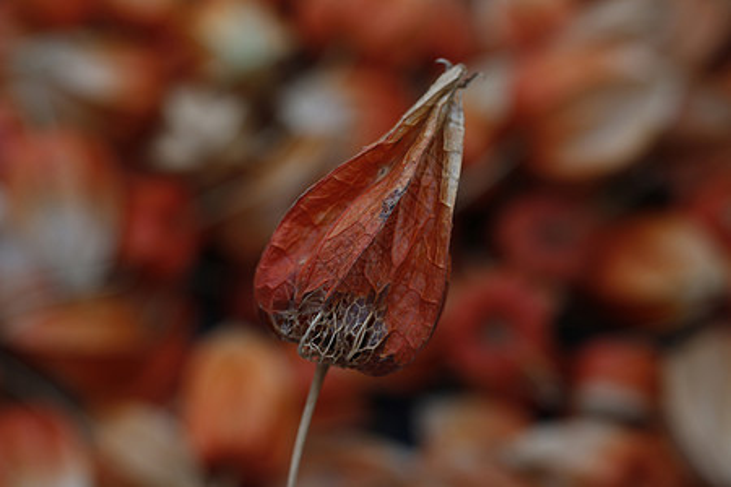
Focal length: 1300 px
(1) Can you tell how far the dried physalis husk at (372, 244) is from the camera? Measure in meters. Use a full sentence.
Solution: The distance from the camera to the dried physalis husk at (372, 244) is 0.20 m.
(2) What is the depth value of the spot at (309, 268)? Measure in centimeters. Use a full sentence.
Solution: The spot at (309, 268) lies at roughly 20 cm from the camera.
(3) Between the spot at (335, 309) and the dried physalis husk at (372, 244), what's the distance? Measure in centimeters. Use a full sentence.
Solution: The actual distance between the spot at (335, 309) and the dried physalis husk at (372, 244) is close to 1 cm.
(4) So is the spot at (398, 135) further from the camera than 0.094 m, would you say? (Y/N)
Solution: Y
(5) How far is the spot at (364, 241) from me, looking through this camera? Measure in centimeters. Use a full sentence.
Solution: The estimated depth of the spot at (364, 241) from the camera is 20 cm.
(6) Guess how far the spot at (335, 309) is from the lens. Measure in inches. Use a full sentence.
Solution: The spot at (335, 309) is at a depth of 8 in.
